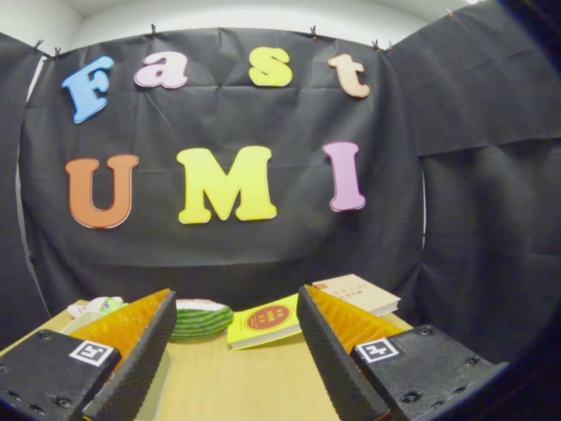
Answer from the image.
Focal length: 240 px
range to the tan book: 0.66 m
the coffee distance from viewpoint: Coffee not found
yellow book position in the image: (263, 322)
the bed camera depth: Not found
